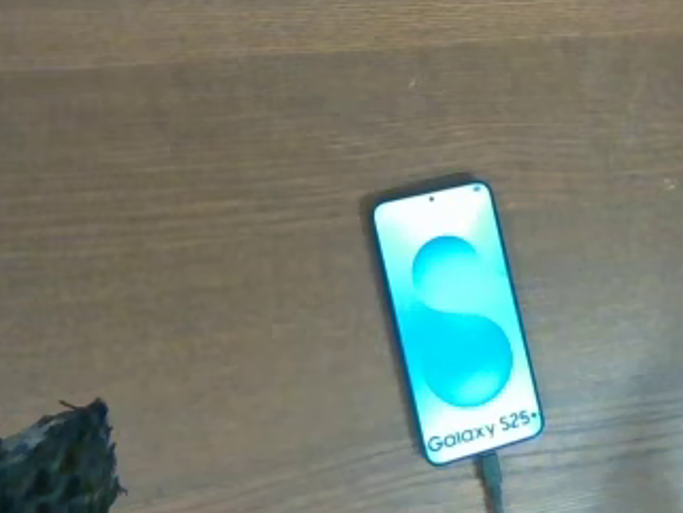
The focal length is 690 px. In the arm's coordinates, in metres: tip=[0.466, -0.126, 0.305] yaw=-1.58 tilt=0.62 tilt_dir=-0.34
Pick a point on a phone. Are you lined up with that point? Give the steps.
Phone: at (439, 241)
Where the gripper would land, going straight down: (316, 337)
Error right in the picture ≈ 0.069 m
Error up in the picture ≈ 0.058 m
Picture right, in the arm's axes = (cos(yaw), sin(yaw)) = (cos(-1.58), sin(-1.58)) = (-0.009, -1.000)
Picture up, in the arm's axes = (-sin(yaw), cos(yaw)) = (1.000, -0.009)
Move = error right * picture right + error up * picture up = 0.069 * (-0.009, -1.000) + 0.058 * (1.000, -0.009) = (0.057, -0.070) m
New position = tip + move = (0.466, -0.126) + (0.057, -0.070) = (0.523, -0.196) m
Distance to move = sqrt(0.057^2 + (-0.070)^2) = 0.090 m
Lined up (within 0.02 m)? 0.090 >= 0.02, so no
